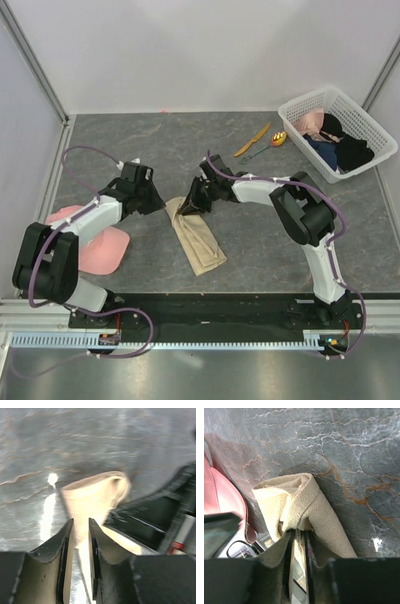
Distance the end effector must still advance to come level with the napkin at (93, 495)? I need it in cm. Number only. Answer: 4.4
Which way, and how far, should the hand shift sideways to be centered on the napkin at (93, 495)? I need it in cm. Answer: right by 1.3
